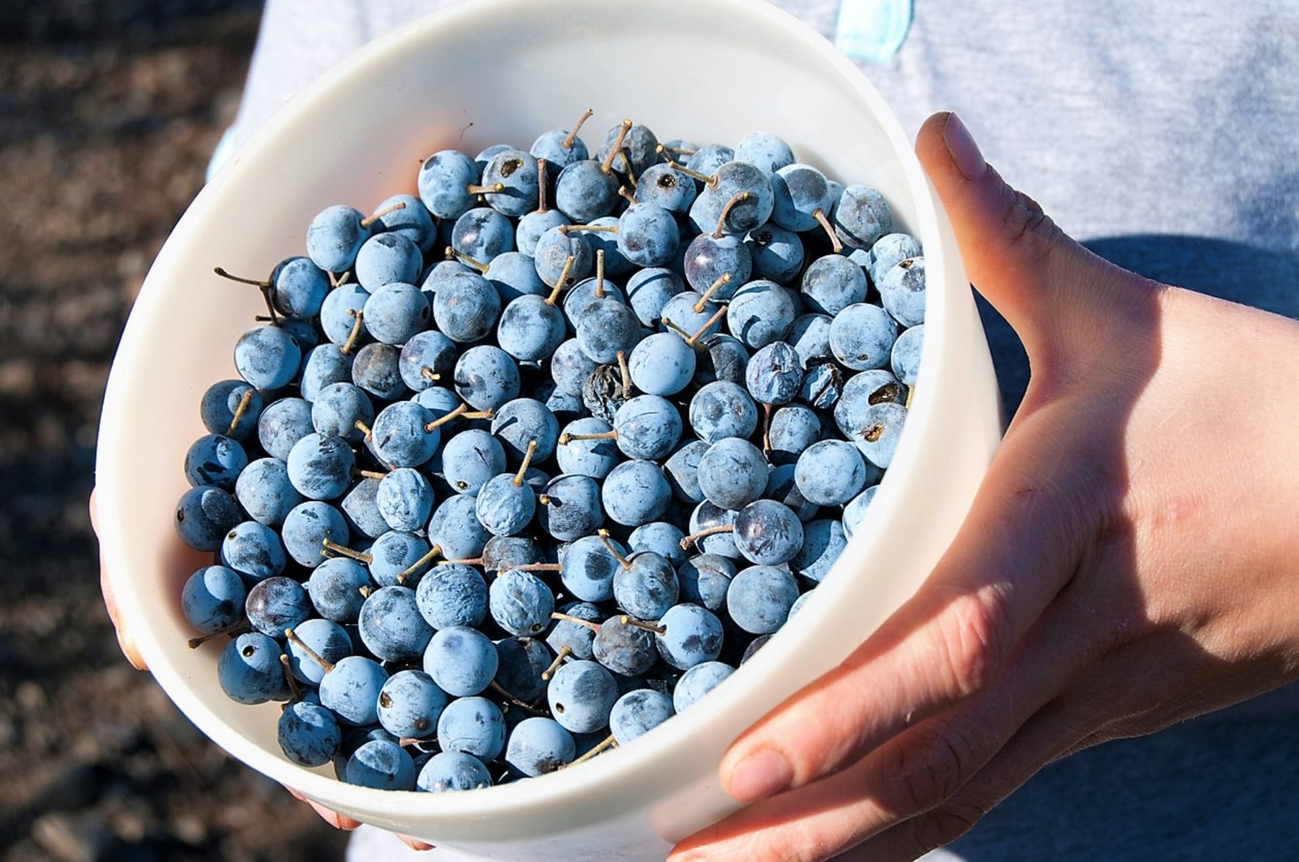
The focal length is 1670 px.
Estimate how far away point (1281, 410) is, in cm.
31.8
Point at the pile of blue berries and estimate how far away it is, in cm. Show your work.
Pixel: (544, 449)
Endpoints: (217, 673), (887, 211)
Span in pixels = √((887 − 217)² + (673 − 211)²) = 814 px
Real span ≈ 16.0 cm
Depth = focal length × real span ÷ span in pixels = 1670 × 16.0 ÷ 814 = 32.8 cm
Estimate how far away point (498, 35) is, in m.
0.345
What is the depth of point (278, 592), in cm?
32.3
